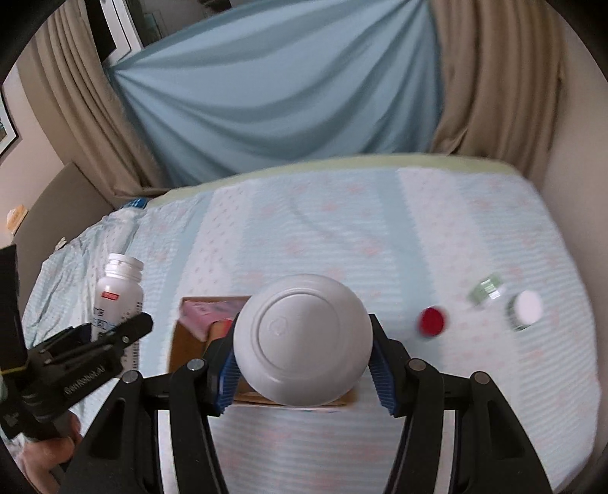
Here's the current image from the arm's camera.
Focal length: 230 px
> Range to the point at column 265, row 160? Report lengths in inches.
36.9
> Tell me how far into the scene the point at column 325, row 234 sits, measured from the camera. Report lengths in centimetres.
52.4
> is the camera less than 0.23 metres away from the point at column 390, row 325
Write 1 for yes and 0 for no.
0
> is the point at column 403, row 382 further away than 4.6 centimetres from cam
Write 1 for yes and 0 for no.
1
